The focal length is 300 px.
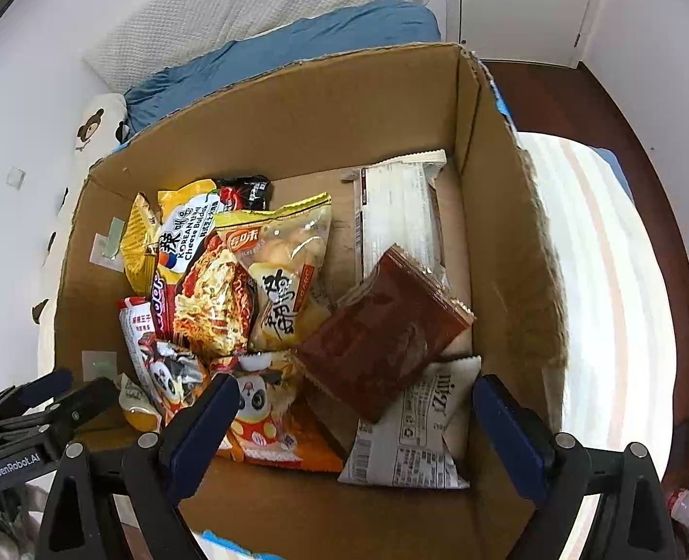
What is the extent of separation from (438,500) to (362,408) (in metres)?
0.07

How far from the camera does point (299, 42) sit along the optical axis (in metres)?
0.82

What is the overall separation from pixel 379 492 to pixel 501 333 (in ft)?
0.38

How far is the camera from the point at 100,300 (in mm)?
219

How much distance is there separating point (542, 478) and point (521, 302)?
74 mm

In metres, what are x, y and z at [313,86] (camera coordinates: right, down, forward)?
(-0.019, -0.113, 0.148)

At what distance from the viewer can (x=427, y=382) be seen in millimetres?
157

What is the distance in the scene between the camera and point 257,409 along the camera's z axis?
161 millimetres

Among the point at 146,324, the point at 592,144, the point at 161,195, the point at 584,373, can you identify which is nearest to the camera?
the point at 584,373

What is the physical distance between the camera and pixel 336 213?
0.22m

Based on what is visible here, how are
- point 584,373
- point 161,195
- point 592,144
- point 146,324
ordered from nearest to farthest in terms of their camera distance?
point 584,373
point 146,324
point 161,195
point 592,144

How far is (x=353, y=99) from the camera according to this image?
15.8 cm

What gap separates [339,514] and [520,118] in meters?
1.50

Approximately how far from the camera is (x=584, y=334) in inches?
6.11

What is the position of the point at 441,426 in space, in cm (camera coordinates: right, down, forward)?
(5.0, 7.6, 13.7)

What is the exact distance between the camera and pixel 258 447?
0.533 feet

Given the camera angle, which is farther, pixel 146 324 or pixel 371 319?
pixel 146 324

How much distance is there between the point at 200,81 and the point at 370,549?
134.1cm

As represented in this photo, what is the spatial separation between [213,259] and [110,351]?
159 millimetres

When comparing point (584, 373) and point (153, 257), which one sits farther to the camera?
point (153, 257)

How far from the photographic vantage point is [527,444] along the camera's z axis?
0.06m

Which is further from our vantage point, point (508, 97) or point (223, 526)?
point (508, 97)

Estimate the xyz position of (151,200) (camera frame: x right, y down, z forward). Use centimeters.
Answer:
(-20.1, -8.4, 25.7)
